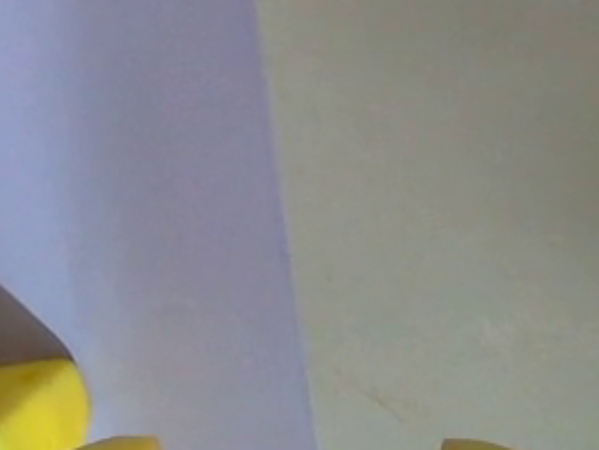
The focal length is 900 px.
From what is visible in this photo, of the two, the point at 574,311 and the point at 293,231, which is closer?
the point at 574,311

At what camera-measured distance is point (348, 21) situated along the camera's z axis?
12.3 cm

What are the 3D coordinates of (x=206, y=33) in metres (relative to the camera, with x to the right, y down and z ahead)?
(-0.015, -0.031, 0.141)

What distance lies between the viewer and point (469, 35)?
0.113 m

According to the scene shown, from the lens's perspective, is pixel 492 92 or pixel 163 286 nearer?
pixel 492 92

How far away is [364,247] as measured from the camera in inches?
5.48

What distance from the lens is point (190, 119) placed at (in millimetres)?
151

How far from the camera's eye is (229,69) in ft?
0.463

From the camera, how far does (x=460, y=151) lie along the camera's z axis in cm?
12.1

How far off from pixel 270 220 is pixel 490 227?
0.041 metres

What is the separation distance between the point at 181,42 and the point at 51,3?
0.033 meters

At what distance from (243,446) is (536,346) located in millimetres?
75

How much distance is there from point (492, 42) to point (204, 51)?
51 mm

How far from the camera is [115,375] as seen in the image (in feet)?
0.659

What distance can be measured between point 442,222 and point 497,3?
33mm

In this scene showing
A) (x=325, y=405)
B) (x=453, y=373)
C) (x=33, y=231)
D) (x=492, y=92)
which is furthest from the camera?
(x=33, y=231)

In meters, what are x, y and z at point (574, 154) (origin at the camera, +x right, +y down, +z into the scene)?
(0.034, -0.009, 0.111)

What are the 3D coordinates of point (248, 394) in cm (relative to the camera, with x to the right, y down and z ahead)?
(-1.0, 3.2, 17.3)

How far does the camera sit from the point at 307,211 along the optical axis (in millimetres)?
143

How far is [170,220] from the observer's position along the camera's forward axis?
0.166 m

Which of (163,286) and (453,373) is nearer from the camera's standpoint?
(453,373)

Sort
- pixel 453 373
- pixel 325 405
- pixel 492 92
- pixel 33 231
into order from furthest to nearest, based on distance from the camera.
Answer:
pixel 33 231
pixel 325 405
pixel 453 373
pixel 492 92
